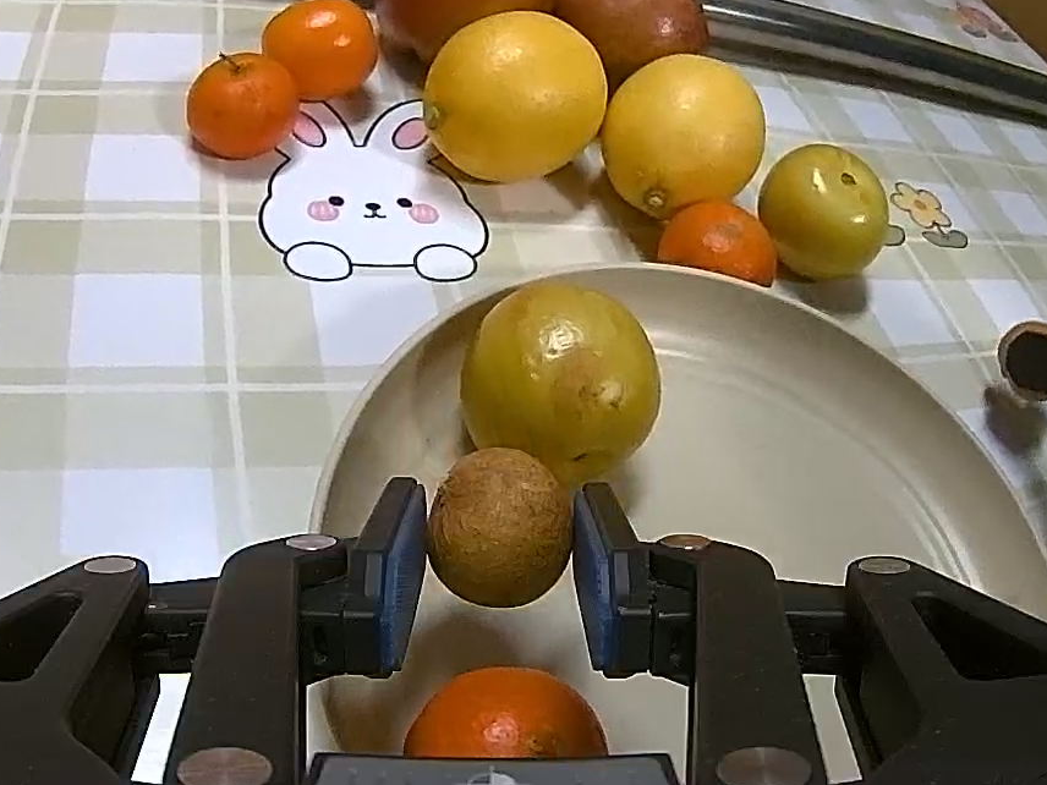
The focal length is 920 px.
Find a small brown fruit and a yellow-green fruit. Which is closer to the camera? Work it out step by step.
Small brown fruit: at (499, 521), depth ≈ 14.0 cm
Yellow-green fruit: at (560, 367), depth ≈ 19.4 cm
Comparison: 14.0 < 19.4
Closer: small brown fruit
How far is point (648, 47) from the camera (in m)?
0.319
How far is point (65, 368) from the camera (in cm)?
21.1
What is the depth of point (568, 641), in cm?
19.4
